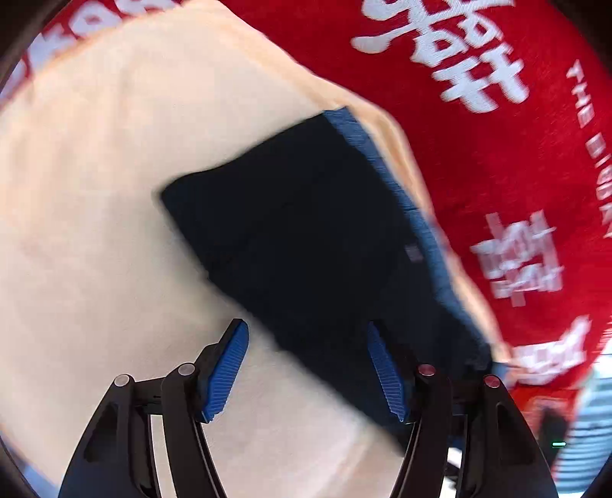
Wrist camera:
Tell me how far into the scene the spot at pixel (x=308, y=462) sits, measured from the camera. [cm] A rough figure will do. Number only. 13
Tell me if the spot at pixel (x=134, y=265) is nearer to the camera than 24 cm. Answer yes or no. yes
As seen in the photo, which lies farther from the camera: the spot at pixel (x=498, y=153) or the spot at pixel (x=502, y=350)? spot at pixel (x=502, y=350)
